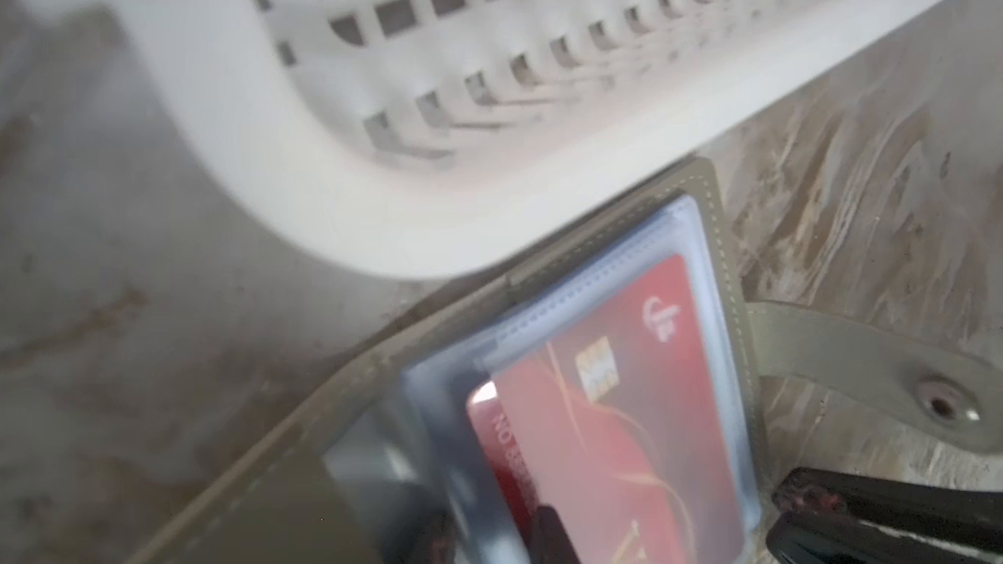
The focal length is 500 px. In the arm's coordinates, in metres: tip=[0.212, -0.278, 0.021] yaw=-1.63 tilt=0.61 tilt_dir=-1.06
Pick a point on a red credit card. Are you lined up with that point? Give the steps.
Red credit card: at (596, 418)
Where the gripper would land if it went straight down: (492, 535)
Offset right in the image ≈ 0.021 m
Offset up in the image ≈ 0.018 m
Image right, in the arm's axes = (cos(yaw), sin(yaw)) = (cos(-1.63), sin(-1.63)) = (-0.059, -0.998)
Image up, in the arm's axes = (-sin(yaw), cos(yaw)) = (0.998, -0.059)
Move = offset right * image right + offset up * image up = 0.021 * (-0.059, -0.998) + 0.018 * (0.998, -0.059) = (0.017, -0.022) m
Goal = tip + move = (0.212, -0.278) + (0.017, -0.022) = (0.229, -0.300) m
Distance to move = sqrt(0.017^2 + (-0.022)^2) = 0.028 m
Lined up (within 0.02 m)? 0.028 >= 0.02, so no
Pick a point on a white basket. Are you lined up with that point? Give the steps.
White basket: at (449, 4)
Where the gripper would land if it went straight down: (492, 535)
Offset right in the image ≈ -0.006 m
Offset up in the image ≈ 0.090 m
Image right, in the arm's axes = (cos(yaw), sin(yaw)) = (cos(-1.63), sin(-1.63)) = (-0.059, -0.998)
Image up, in the arm's axes = (-sin(yaw), cos(yaw)) = (0.998, -0.059)
Move = offset right * image right + offset up * image up = -0.006 * (-0.059, -0.998) + 0.090 * (0.998, -0.059) = (0.090, 0.001) m
Goal = tip + move = (0.212, -0.278) + (0.090, 0.001) = (0.302, -0.277) m
Distance to move = sqrt(0.090^2 + 0.001^2) = 0.090 m
Lined up (within 0.02 m)? 0.090 >= 0.02, so no
